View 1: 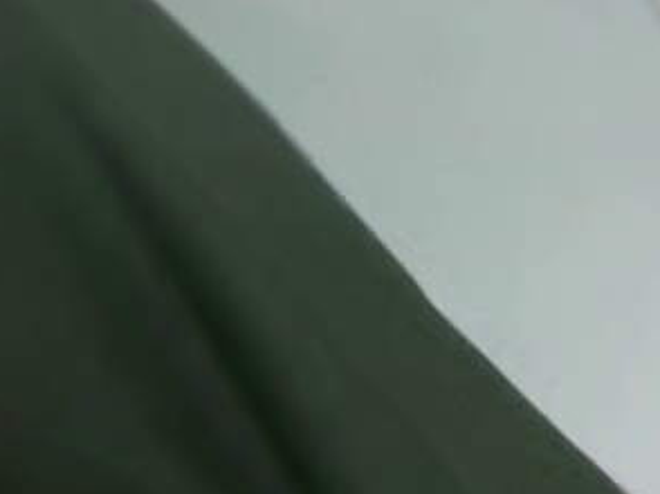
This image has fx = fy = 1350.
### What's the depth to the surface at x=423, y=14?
The distance between the lens and the surface at x=423, y=14 is 14.8 in.

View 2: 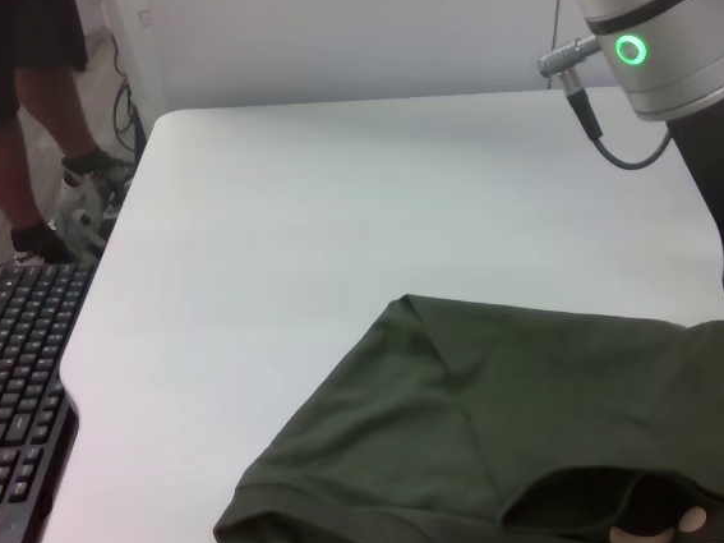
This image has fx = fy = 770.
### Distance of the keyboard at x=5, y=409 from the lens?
The keyboard at x=5, y=409 is at a depth of 27.6 in.

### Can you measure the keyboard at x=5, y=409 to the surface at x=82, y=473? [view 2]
The distance from the keyboard at x=5, y=409 to the surface at x=82, y=473 is 14.0 in.

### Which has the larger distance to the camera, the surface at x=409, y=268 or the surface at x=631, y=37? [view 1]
Of the surface at x=409, y=268 and the surface at x=631, y=37, the one with the larger depth is the surface at x=631, y=37.

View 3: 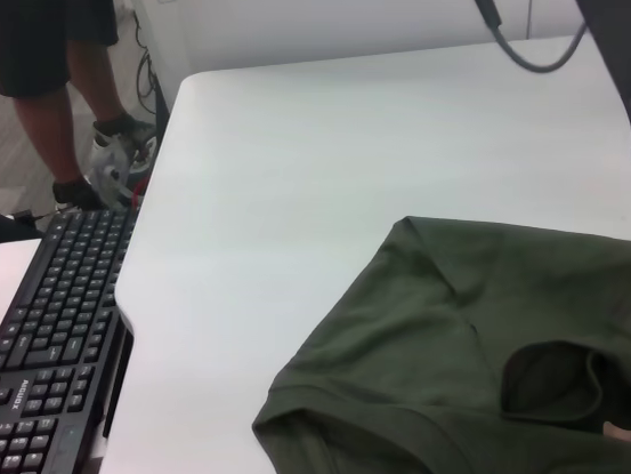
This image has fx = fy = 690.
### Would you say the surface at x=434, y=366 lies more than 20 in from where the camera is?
nope

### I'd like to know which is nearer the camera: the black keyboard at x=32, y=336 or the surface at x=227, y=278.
In the comparison between the black keyboard at x=32, y=336 and the surface at x=227, y=278, the closer to the camera is the surface at x=227, y=278.

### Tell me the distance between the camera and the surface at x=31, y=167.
Seen from the camera, the surface at x=31, y=167 lies at a depth of 86.5 in.

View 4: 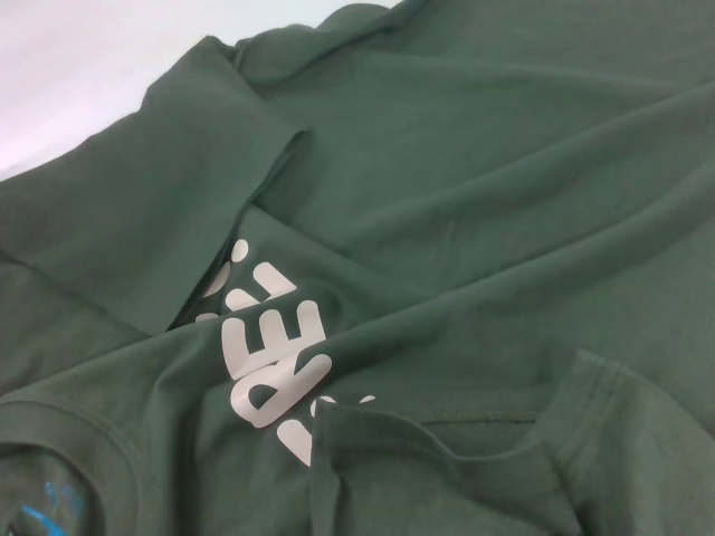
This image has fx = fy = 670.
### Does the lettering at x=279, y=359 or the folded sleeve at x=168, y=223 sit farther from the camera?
For the lettering at x=279, y=359 versus the folded sleeve at x=168, y=223, the deeper object is the folded sleeve.

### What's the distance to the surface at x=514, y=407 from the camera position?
From the lens, the surface at x=514, y=407 is about 12.7 in away.

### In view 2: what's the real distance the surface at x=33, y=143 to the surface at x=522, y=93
The actual distance between the surface at x=33, y=143 and the surface at x=522, y=93 is close to 81.8 in.

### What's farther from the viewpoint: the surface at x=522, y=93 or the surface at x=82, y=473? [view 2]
Ranking the surface at x=522, y=93 and the surface at x=82, y=473 by depth, the farther comes out as the surface at x=522, y=93.

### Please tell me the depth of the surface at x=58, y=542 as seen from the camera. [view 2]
By my estimate, the surface at x=58, y=542 is 14.2 in from the camera.

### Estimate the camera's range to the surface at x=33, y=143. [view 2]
The camera is separated from the surface at x=33, y=143 by 96.7 in.

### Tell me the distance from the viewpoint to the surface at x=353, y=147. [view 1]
The surface at x=353, y=147 has a depth from the camera of 13.5 in.

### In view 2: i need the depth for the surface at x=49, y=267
The surface at x=49, y=267 has a depth from the camera of 34.8 in.

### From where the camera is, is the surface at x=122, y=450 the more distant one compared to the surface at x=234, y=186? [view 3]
nope

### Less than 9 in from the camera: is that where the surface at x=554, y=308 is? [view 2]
nope

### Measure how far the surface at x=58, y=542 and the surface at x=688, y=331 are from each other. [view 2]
Going straight from the surface at x=58, y=542 to the surface at x=688, y=331 covers 13.6 in.

